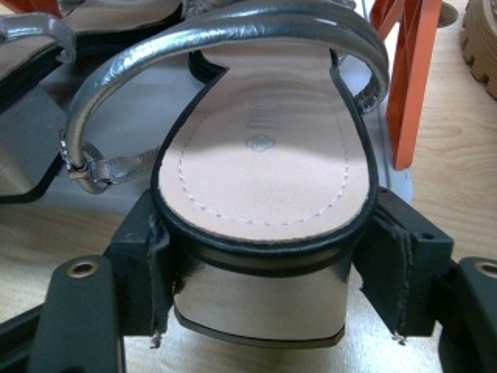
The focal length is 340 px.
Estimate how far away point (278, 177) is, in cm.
8.0
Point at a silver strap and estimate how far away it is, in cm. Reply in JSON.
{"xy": [3, 28], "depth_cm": 12.6}
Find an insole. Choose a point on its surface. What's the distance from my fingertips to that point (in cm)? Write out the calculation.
Where the fingertips would meet: at (262, 205), depth ~ 11.2 cm
Insole: at (264, 171), depth ~ 8.2 cm
Forward = object depth - fingertip depth = 8.2 - 11.2 = -3.0 cm
Right of the fingertips ~ -0.2 cm
Down from the fingertips ~ -1.0 cm
Straight-line distance = sqrt(forward**2 + right**2 + down**2) = sqrt((-3.0)**2 + (-0.2)**2 + (-1.0)**2) = 3.2 cm
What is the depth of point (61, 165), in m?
0.169
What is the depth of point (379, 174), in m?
0.150
